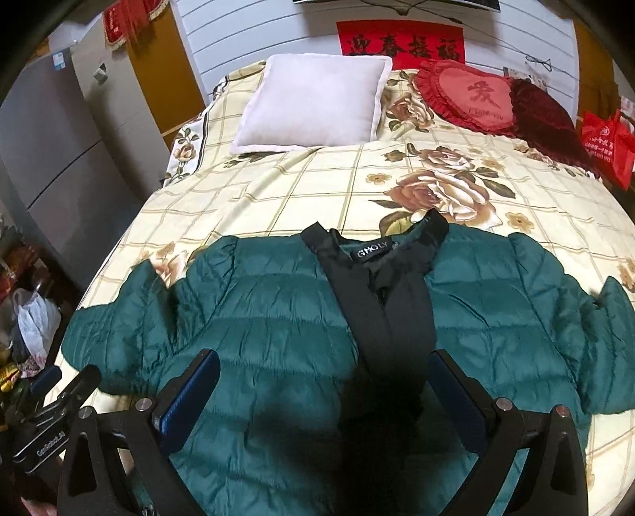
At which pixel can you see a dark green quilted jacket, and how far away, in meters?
(277, 316), 0.231 meters

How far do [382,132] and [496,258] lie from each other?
0.60 metres

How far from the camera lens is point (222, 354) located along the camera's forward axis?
0.21m

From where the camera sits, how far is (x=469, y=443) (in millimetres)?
60

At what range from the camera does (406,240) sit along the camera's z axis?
252 millimetres

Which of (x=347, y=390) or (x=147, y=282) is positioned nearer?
(x=347, y=390)

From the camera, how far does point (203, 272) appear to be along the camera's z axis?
28.2 cm

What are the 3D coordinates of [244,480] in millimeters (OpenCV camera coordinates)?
(-57, 152, 134)

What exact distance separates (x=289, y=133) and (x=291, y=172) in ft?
0.60

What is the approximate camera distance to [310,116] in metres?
0.54

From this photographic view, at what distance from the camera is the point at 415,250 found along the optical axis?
9.26 inches

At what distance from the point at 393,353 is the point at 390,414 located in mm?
48

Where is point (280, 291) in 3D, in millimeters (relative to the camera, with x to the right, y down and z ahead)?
(-40, 10, 248)

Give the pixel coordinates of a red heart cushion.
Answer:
(472, 95)

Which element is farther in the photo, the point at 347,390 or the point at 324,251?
the point at 324,251

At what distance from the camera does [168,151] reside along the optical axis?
3.500 ft

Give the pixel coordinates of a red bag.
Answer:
(607,147)

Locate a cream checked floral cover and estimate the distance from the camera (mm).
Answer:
(317, 190), 411 mm

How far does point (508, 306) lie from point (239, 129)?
74.5 cm

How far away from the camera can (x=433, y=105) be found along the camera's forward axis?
65.8cm

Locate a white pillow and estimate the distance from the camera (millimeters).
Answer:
(317, 103), 530 millimeters

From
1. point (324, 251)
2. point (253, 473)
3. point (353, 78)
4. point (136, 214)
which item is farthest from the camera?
point (136, 214)
